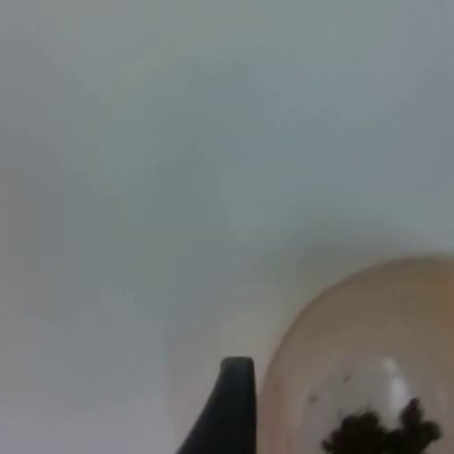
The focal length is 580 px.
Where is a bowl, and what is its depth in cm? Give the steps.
Position in the image: (409, 331)
Edges: (389, 262), (389, 428)
Size in the image = 428 − 262 = 166 px
True size ≈ 8.1 cm
Distance from the camera = focal length × true size / size in the image = 580 × 8.1 / 166 = 28.3 cm
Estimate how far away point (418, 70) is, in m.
0.322
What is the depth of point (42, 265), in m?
0.268
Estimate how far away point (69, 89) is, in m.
0.285
